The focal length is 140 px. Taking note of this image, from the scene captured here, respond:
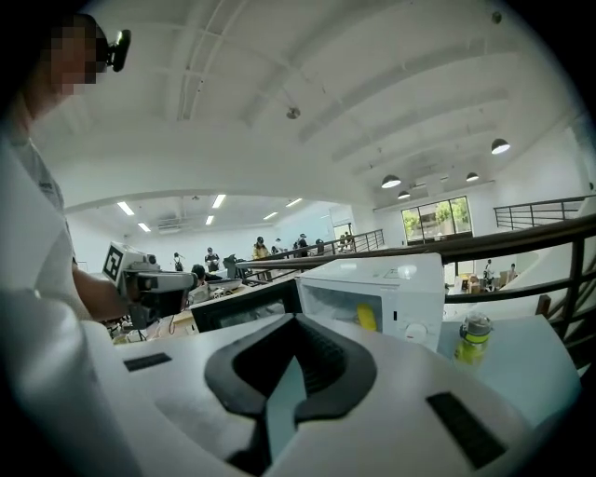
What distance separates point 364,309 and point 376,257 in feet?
0.65

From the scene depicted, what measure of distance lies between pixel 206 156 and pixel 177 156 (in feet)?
1.44

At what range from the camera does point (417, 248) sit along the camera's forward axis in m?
0.44

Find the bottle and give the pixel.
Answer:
(472,337)

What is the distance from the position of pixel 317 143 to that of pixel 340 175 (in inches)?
53.54

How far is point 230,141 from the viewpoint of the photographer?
6.597 feet

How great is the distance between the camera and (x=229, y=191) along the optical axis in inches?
80.26

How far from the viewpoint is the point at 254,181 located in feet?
7.51

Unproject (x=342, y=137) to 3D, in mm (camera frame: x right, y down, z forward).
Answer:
(1158, -2702, 3078)

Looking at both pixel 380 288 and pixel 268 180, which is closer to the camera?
pixel 380 288

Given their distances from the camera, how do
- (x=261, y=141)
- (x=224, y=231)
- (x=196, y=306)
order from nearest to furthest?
1. (x=196, y=306)
2. (x=261, y=141)
3. (x=224, y=231)

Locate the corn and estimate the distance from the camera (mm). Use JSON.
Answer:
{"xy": [368, 318], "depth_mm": 407}

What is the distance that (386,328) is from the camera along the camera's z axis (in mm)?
251

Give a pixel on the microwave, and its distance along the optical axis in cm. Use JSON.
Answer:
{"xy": [396, 284], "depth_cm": 22.2}

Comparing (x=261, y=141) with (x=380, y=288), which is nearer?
(x=380, y=288)

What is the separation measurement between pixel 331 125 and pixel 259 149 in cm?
180.6

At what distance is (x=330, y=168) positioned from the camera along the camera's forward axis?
12.529ft

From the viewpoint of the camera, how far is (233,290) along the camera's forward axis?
1429 millimetres

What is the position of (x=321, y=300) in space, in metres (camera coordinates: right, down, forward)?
(0.100, 0.245, 0.555)

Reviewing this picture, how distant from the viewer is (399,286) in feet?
0.70
